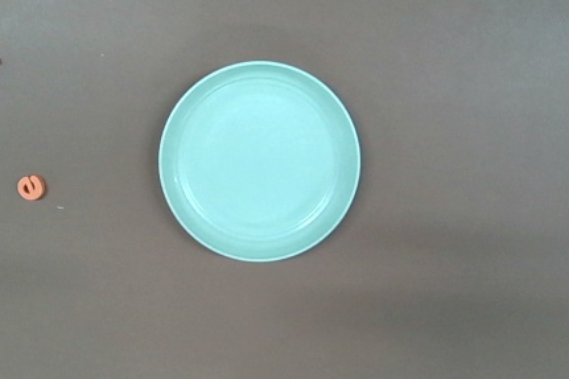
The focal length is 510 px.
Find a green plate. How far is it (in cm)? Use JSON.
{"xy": [259, 159], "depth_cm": 52.2}
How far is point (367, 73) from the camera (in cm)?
50.8
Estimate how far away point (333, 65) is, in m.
0.51
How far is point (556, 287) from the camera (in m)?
0.56
